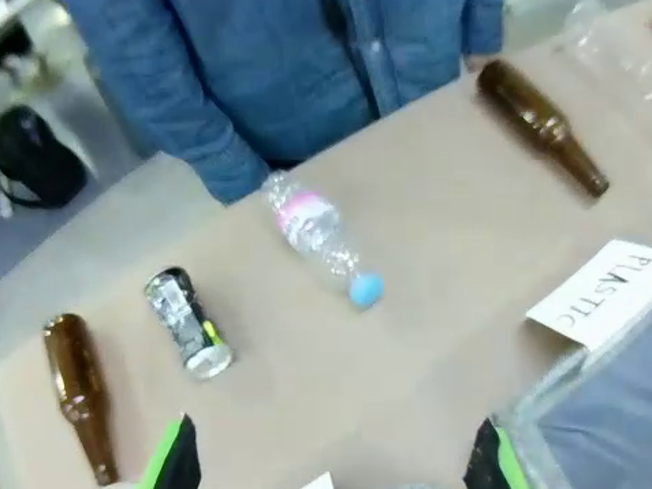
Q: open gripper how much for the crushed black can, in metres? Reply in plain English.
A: The breadth of the crushed black can is about 0.038 m.
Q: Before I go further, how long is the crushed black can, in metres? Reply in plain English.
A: A ruler laid along the crushed black can would read about 0.121 m.
